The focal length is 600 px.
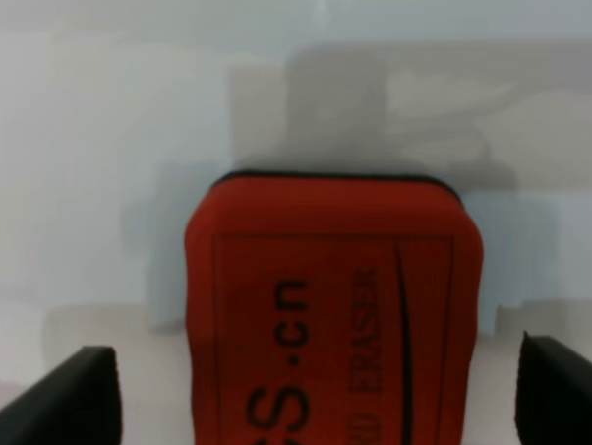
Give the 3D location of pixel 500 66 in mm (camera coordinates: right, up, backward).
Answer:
(46, 35, -136)

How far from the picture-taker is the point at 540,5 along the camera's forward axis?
0.132 metres

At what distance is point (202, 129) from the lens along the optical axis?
0.142 meters

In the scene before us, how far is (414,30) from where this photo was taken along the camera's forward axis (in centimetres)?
13.4

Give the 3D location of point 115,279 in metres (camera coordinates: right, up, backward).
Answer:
(-0.046, -0.014, -0.154)

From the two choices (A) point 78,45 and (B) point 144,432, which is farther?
(B) point 144,432

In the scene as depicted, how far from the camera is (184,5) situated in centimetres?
13.4

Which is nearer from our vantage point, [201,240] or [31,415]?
[31,415]

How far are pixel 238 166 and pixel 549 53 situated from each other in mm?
75

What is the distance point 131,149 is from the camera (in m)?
0.144

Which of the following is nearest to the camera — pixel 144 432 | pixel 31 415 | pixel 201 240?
pixel 31 415

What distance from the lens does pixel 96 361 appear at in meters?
0.110

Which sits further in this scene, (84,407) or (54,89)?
(54,89)

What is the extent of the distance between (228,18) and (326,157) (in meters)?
0.038

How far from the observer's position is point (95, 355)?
112mm

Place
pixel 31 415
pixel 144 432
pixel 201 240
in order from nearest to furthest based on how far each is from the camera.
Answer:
pixel 31 415 → pixel 201 240 → pixel 144 432

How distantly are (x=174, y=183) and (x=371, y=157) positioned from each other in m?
0.048

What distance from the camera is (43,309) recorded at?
15.7 cm

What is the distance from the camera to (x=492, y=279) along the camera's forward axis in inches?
5.93

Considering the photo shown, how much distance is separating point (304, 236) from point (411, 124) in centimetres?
3.9

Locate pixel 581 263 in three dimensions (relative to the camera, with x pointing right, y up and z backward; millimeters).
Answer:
(71, -10, -149)

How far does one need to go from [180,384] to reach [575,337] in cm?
10.4
